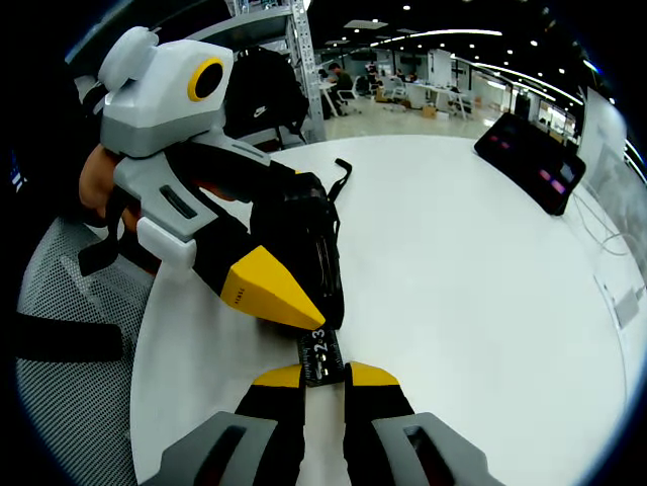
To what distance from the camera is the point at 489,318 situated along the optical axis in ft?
0.420

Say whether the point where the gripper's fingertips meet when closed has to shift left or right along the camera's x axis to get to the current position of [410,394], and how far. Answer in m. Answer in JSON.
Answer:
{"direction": "right", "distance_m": 0.050}

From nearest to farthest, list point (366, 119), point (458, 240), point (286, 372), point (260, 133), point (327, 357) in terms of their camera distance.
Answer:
point (286, 372), point (327, 357), point (458, 240), point (260, 133), point (366, 119)

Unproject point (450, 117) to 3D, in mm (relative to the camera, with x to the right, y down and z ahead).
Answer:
(2277, -2546, 2822)

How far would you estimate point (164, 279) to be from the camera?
208 mm

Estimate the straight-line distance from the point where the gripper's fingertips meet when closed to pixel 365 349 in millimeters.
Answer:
25

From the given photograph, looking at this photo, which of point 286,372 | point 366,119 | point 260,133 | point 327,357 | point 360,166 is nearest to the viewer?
point 286,372

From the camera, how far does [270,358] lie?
13.9 centimetres

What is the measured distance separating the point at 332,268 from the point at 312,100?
0.916m

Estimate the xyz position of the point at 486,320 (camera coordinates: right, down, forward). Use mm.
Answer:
(126, 50, 128)

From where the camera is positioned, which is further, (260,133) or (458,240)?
(260,133)

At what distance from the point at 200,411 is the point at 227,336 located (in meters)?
0.070

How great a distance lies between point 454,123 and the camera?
2626mm

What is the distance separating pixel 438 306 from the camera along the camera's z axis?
146 mm

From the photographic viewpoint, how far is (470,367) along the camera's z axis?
0.109 meters

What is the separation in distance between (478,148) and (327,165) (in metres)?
0.325

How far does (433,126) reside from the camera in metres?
2.456

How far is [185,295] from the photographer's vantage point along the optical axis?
0.618 ft

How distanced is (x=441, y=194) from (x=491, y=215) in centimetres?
7.2

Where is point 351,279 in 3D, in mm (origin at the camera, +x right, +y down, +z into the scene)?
(21, 19, 176)

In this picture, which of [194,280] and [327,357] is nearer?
[327,357]

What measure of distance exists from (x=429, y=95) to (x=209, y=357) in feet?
14.693

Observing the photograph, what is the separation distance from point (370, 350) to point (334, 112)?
12.830 feet

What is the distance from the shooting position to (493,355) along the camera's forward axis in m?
0.108

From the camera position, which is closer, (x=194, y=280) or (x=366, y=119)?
(x=194, y=280)

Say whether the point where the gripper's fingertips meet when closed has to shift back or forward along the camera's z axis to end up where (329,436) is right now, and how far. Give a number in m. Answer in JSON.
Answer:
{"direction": "back", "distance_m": 0.030}

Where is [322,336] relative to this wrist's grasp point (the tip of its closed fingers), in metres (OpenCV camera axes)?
(-0.006, -0.012, 0.002)
